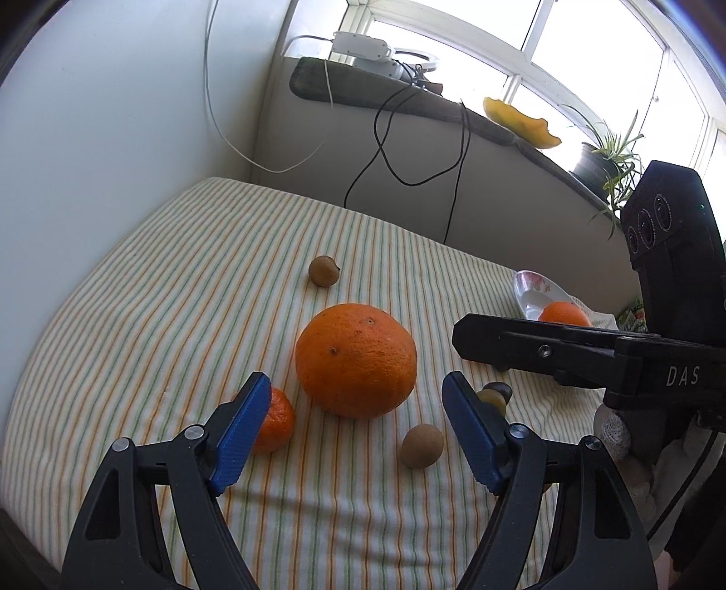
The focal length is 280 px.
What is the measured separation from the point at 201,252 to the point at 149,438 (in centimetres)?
16.7

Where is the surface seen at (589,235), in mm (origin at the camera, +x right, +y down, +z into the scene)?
(565, -163, 495)

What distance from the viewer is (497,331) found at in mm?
94

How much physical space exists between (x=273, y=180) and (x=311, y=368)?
474 millimetres

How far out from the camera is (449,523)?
0.403ft

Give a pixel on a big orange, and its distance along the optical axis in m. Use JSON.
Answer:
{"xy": [356, 361], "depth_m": 0.135}

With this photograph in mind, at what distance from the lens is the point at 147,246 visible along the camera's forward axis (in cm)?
20.5

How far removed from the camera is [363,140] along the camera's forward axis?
43.7 cm

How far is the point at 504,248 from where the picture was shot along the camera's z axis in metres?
0.56

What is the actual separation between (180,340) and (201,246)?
0.10 meters

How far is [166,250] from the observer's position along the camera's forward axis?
209 millimetres

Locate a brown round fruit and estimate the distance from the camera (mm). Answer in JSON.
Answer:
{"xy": [422, 446], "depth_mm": 141}

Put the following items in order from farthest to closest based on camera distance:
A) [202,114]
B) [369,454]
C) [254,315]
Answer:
[202,114] > [254,315] > [369,454]

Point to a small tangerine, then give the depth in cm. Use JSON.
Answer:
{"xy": [275, 420], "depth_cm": 12.2}

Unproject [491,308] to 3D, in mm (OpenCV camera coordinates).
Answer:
(152, 7, 295)

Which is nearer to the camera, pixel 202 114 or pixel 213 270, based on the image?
pixel 213 270

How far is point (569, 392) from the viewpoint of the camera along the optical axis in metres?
0.23

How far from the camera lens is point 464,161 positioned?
1.459 ft

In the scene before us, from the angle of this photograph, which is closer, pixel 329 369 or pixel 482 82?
pixel 329 369

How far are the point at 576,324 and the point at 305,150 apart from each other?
0.50 m
